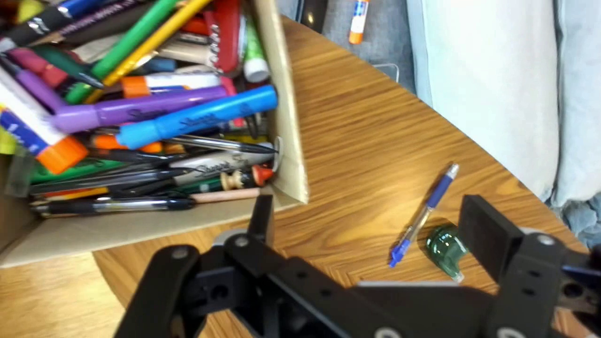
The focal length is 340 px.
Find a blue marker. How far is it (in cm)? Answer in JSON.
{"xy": [202, 115], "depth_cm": 25.8}
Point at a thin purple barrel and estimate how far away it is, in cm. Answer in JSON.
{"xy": [40, 88], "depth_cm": 24.0}
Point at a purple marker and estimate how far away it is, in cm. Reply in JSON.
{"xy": [136, 107], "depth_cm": 25.0}
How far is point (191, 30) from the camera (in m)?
0.28
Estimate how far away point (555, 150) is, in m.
0.81
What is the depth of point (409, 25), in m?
0.81
